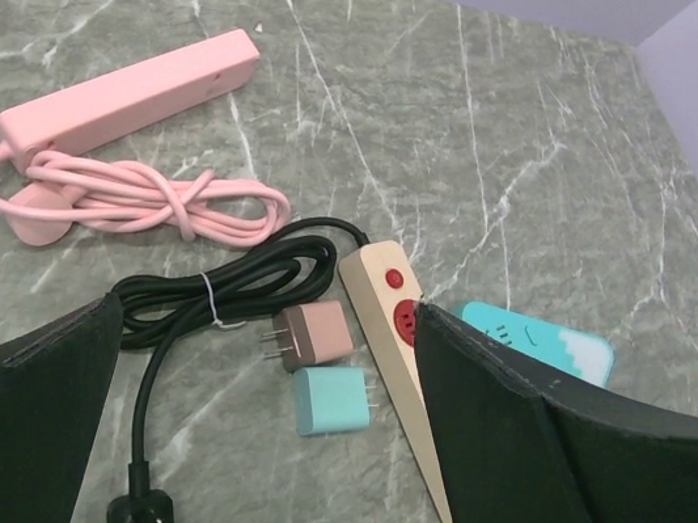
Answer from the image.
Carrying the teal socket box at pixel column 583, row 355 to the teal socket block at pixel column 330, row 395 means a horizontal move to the left in the frame.
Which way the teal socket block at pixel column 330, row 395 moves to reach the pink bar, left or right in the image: left.
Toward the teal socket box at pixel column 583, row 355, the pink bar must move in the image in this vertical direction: down.
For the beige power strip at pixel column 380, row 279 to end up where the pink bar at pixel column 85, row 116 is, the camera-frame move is 19.8 cm left, 10.8 cm up and 4.8 cm back.
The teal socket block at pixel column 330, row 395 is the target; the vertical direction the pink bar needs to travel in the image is down.
